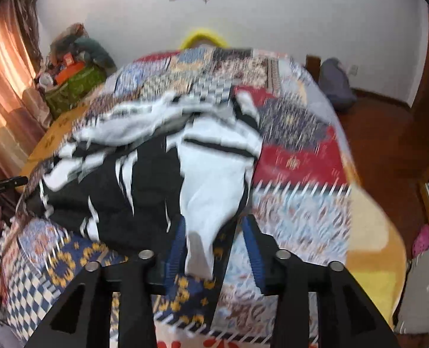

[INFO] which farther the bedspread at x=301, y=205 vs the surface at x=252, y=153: The surface at x=252, y=153.
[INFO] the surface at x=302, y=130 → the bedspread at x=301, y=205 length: 100 mm.
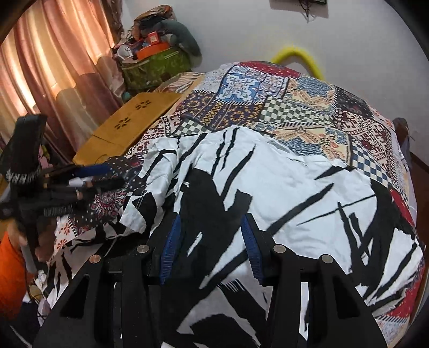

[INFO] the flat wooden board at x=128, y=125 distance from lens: 587 mm.
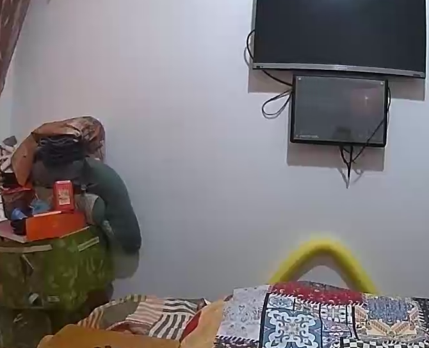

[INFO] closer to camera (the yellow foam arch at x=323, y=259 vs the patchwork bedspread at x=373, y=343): The patchwork bedspread.
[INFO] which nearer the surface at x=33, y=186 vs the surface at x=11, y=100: The surface at x=33, y=186.
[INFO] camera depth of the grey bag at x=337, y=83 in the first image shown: 942 mm.
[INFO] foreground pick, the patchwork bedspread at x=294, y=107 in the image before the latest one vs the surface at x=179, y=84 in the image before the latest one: The patchwork bedspread at x=294, y=107 in the image before the latest one.
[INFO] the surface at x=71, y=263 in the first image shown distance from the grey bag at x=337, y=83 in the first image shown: 1482 mm.
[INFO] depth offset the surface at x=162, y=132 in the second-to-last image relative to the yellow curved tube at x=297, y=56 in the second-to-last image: -395 mm.
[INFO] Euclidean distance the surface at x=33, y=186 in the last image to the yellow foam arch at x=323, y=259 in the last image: 1367 mm.
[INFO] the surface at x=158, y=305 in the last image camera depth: 1172 mm.
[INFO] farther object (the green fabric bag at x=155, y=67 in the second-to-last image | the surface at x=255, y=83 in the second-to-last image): The green fabric bag at x=155, y=67 in the second-to-last image.
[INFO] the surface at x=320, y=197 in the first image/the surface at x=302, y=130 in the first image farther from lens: The surface at x=302, y=130 in the first image.
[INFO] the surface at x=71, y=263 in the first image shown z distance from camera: 135 mm.
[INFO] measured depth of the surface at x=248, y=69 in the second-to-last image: 504 mm.
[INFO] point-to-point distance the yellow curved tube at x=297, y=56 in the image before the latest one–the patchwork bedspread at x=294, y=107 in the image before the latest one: 940 mm.
